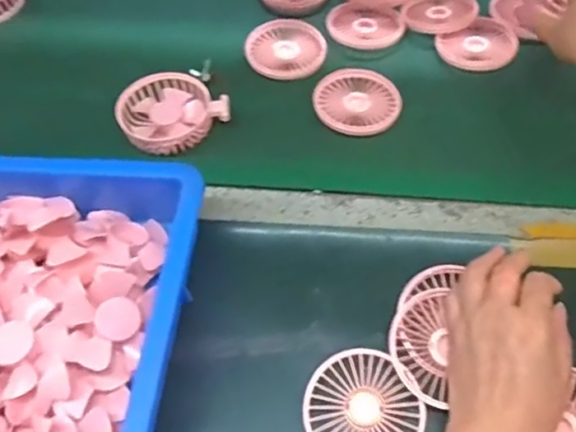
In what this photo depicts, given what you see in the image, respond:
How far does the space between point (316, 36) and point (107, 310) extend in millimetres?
387

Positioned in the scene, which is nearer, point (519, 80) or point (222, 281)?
point (222, 281)

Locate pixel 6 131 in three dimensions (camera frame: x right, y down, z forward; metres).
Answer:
(-0.361, -0.110, 0.743)

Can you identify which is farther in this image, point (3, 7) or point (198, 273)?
point (3, 7)

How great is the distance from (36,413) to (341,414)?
0.695 ft

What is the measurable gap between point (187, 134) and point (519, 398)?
0.376 m

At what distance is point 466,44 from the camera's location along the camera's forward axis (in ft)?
2.025

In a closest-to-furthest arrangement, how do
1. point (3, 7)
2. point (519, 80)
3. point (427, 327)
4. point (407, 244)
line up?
point (427, 327) < point (407, 244) < point (519, 80) < point (3, 7)

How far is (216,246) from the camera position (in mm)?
483

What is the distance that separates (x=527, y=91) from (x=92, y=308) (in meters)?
0.514

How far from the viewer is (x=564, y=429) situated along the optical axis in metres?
0.376

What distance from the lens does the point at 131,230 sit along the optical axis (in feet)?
1.575

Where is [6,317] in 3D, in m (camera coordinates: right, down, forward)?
(-0.214, 0.077, 0.445)

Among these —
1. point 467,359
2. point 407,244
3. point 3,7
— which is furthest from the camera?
point 3,7

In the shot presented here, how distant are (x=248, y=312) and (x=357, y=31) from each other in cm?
36.4

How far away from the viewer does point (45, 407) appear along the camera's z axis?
1.326 feet

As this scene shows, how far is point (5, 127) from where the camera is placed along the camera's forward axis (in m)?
0.744

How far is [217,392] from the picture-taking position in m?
0.439

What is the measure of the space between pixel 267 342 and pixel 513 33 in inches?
17.60

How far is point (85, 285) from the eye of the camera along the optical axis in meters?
0.436

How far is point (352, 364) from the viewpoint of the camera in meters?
0.429

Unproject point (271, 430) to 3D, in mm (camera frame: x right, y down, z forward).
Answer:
(-12, 159, 422)

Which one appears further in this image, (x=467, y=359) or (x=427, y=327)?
(x=427, y=327)
